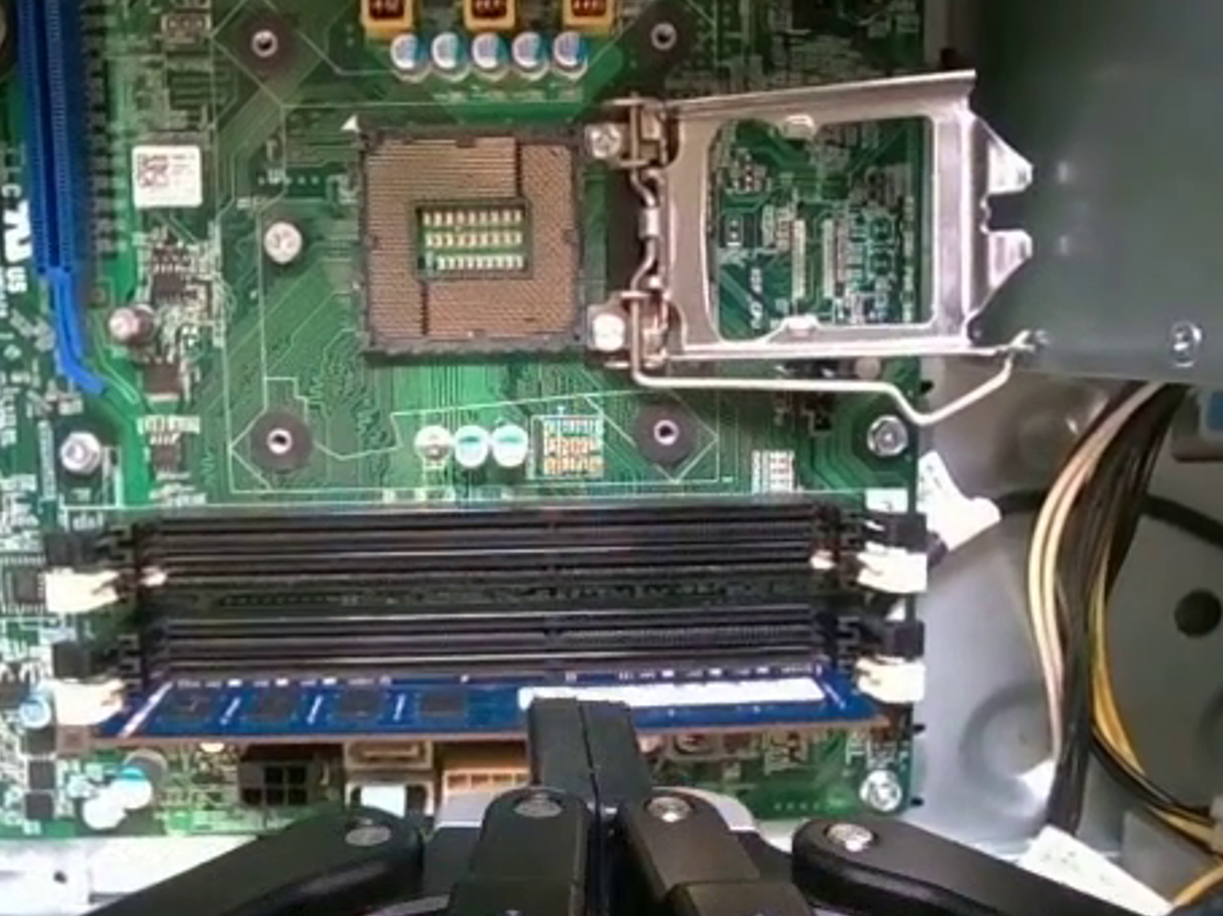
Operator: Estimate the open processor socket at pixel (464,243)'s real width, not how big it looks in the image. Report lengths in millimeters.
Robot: 40
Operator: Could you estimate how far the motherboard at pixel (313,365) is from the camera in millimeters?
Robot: 206
